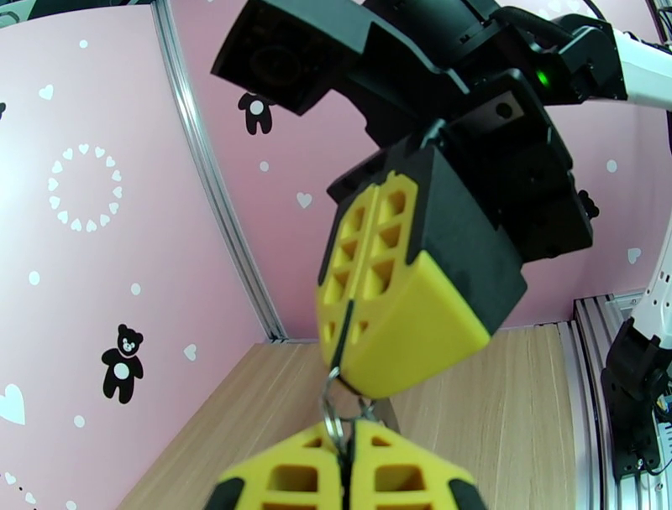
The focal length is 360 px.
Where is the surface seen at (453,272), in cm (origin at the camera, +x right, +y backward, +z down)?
(2.8, -8.8, 0.3)

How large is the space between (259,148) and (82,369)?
23.12 inches

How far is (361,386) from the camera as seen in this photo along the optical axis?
0.090m

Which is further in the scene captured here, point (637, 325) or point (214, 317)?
point (214, 317)

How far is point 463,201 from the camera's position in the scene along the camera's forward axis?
0.322 feet

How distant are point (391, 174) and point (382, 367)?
2.43 inches

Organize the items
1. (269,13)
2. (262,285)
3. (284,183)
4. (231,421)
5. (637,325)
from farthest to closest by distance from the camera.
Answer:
1. (262,285)
2. (284,183)
3. (231,421)
4. (637,325)
5. (269,13)

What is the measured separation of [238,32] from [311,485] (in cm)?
12.7

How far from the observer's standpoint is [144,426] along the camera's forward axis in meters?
0.542

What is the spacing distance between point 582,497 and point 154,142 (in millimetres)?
991

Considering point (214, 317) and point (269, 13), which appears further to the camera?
point (214, 317)

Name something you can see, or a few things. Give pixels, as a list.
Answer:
- thin silvery keyring (329, 413)

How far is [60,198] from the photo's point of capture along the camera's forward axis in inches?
18.22

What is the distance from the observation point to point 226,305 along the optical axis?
0.816 metres

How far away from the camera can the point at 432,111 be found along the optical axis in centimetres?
12.6

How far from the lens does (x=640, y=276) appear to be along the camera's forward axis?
51.6 centimetres

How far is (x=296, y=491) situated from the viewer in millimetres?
73

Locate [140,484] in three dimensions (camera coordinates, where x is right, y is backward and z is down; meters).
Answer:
(-0.385, -0.467, 0.419)
